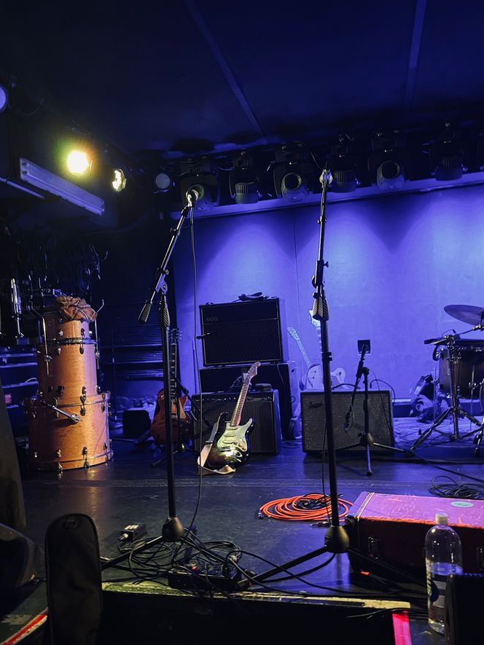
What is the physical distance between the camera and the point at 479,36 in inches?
165

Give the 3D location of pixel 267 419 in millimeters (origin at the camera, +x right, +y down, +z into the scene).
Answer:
(249, 934, 4823)

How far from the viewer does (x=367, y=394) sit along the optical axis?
4224mm

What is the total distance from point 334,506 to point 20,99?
176 inches

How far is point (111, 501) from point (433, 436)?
331cm

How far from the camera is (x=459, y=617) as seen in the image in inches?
46.8

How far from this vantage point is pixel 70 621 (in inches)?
61.8

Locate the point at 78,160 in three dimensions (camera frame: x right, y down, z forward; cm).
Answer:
(-171, -169, 524)

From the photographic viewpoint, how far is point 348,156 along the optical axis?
580 cm

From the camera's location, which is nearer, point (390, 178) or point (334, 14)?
point (334, 14)

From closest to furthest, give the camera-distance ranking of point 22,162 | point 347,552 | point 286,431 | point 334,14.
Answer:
point 347,552 < point 334,14 < point 22,162 < point 286,431

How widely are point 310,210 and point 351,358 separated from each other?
6.87ft

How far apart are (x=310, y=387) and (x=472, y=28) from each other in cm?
411

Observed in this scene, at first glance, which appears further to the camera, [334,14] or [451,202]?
[451,202]

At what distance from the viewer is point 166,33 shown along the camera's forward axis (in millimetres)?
3850

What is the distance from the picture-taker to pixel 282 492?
339 centimetres

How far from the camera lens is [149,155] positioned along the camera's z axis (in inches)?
247

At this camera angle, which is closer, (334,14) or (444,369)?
(334,14)

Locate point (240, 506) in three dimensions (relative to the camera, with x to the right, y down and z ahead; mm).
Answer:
(-7, 1149, 3122)

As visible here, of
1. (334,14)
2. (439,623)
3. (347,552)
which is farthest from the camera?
(334,14)

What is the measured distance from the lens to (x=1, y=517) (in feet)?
6.77

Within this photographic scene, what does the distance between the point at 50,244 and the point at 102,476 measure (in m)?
3.23

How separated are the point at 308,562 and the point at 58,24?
3897 mm
